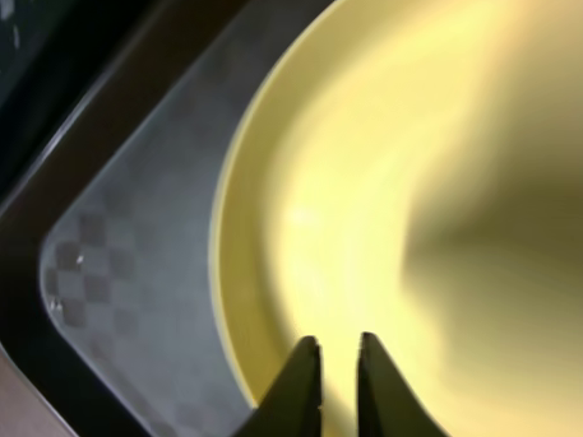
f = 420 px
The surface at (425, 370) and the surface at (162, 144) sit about 118 millimetres from each other.
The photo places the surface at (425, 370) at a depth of 133 millimetres.
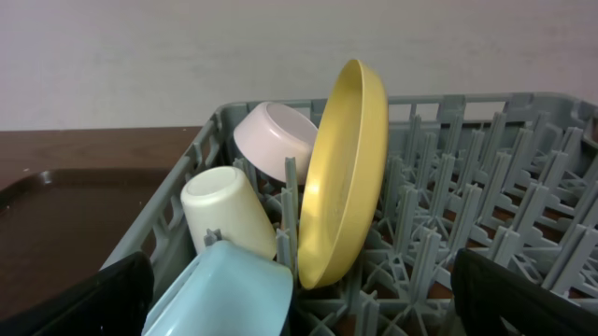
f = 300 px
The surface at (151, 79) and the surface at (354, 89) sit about 480 millimetres from each other.
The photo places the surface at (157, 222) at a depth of 244 millimetres.
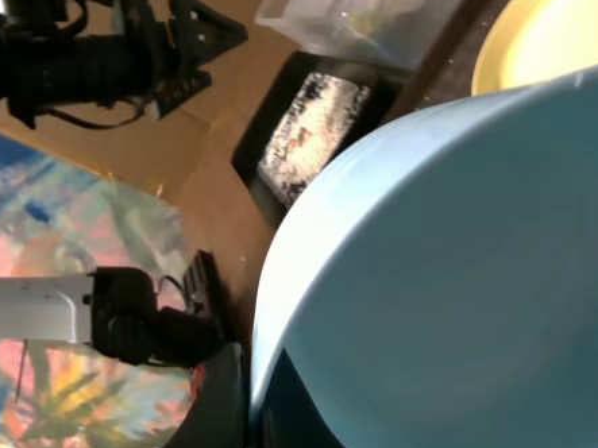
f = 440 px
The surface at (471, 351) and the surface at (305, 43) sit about 507 millimetres from each other.
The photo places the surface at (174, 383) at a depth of 1287 millimetres.
